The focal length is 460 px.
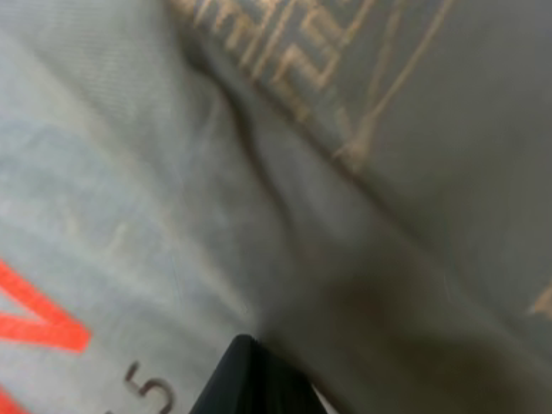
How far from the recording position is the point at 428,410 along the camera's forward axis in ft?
0.325

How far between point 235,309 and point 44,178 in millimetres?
55

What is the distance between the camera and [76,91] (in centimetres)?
9.9

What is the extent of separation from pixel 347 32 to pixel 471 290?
0.181ft

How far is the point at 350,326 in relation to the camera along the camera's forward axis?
0.098 meters

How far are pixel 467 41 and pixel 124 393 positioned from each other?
10.9 centimetres

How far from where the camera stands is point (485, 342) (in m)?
0.093

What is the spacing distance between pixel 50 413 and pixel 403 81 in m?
0.119

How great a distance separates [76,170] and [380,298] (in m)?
0.073

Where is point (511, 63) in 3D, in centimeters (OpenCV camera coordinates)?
(4.1, -2.5, 8.2)

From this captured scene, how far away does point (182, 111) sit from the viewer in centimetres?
9.4

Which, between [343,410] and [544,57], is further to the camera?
[343,410]

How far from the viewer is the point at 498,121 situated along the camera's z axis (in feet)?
0.276

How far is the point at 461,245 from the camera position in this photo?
90 mm

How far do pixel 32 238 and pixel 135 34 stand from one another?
56 millimetres

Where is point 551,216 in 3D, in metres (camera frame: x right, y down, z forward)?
(0.050, 0.002, 0.086)

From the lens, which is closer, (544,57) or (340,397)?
(544,57)

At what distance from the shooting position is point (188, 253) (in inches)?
4.00

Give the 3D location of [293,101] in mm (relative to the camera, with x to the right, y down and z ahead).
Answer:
(3, -21, 91)

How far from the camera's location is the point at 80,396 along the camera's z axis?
0.386 ft
